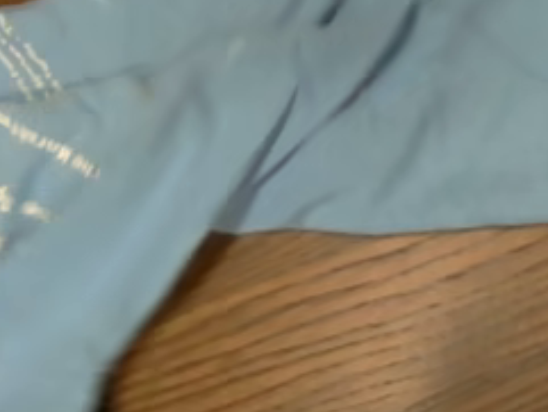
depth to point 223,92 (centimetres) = 35.0
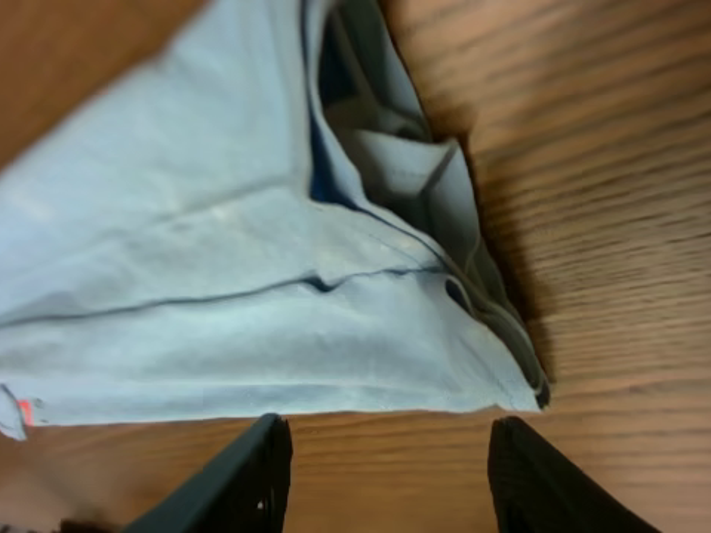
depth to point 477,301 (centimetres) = 15.3
